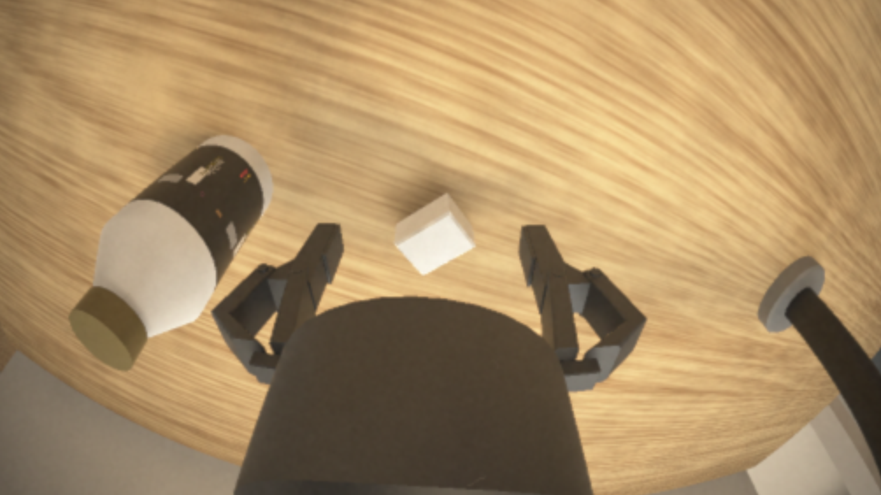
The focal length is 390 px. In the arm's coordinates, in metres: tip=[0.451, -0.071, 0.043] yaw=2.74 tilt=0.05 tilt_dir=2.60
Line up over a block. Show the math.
Block: pixel (434, 234)
Where the gripper would land: (429, 192)
Gap right in the image ≈ 0.002 m
Gap up in the image ≈ -0.012 m
Image right, in the arm's axes = (cos(yaw), sin(yaw)) = (cos(2.74), sin(2.74)) = (-0.920, 0.391)
Image up, in the arm's axes = (-sin(yaw), cos(yaw)) = (-0.391, -0.920)
Move = gap right × image right + gap up × image up = 0.002 × (-0.920, 0.391) + (-0.012) × (-0.391, -0.920) = (0.003, 0.012) m
Goal = tip + move = (0.451, -0.071) + (0.003, 0.012) = (0.454, -0.059) m
Distance to move = √(0.003² + 0.012²) = 0.012 m
Lined up already (within 0.02 m)? 0.012 < 0.02, so yes
